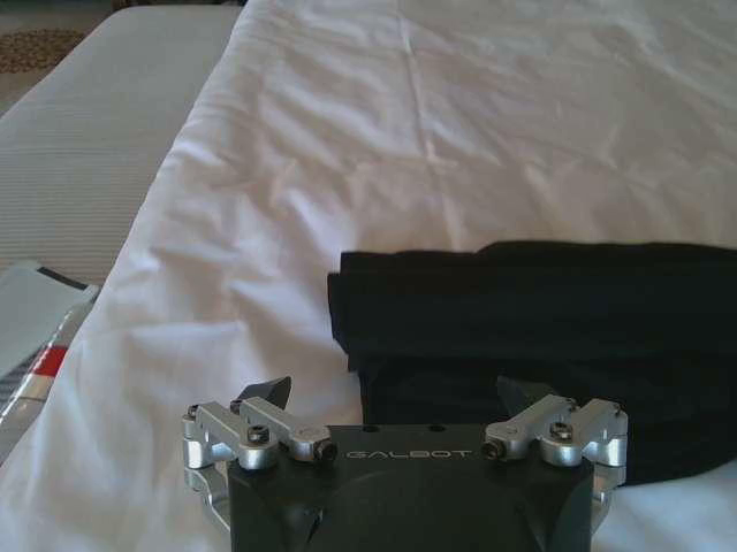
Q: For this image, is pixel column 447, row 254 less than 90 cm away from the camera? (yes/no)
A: Yes
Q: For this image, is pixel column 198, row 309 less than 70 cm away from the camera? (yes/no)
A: Yes
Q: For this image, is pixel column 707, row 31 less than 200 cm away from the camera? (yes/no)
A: Yes
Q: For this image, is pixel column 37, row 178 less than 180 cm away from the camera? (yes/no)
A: Yes
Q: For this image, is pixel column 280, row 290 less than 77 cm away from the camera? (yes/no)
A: Yes
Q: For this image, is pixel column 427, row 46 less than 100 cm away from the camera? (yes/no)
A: Yes
